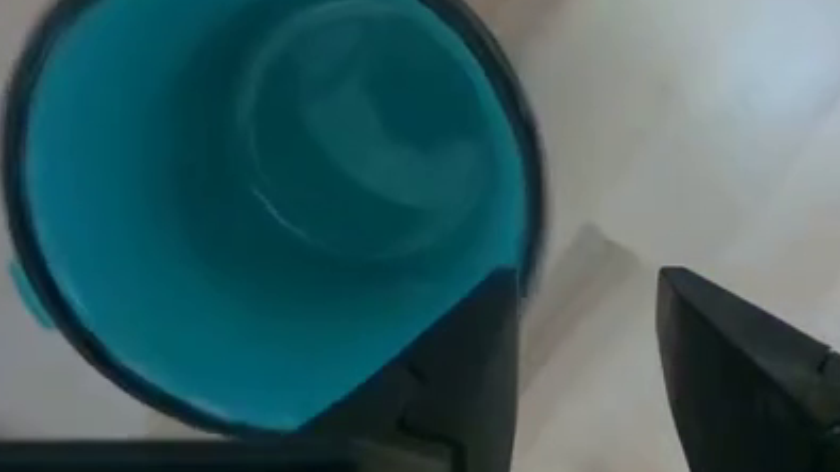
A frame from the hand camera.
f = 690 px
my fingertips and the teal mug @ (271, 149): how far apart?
14.8 centimeters
